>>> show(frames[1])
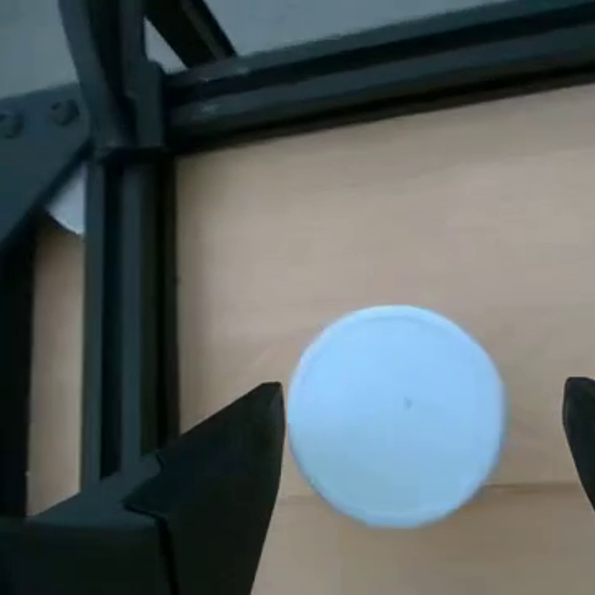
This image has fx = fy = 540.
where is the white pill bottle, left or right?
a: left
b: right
b
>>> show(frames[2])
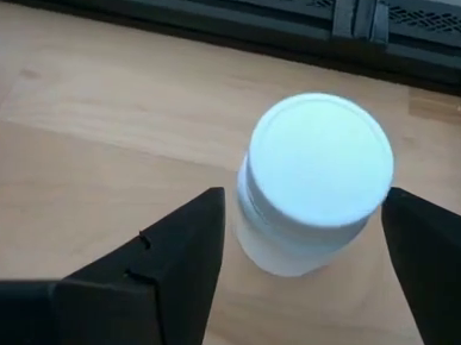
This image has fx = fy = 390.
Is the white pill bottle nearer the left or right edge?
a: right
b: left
a
